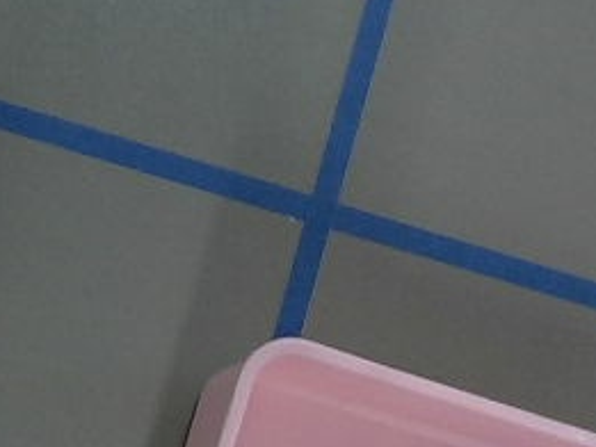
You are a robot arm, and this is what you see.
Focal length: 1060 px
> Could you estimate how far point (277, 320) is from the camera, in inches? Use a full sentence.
Point (277, 320) is at a depth of 15.4 in.
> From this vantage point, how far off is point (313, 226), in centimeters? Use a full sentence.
The distance from the camera to point (313, 226) is 39.7 cm.
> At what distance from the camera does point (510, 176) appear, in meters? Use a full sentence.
Point (510, 176) is at a depth of 0.419 m.
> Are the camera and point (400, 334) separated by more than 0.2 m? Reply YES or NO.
YES
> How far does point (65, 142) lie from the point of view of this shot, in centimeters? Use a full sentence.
Measured from the camera, point (65, 142) is 37.8 cm away.
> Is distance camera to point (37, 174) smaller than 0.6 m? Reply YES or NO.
YES
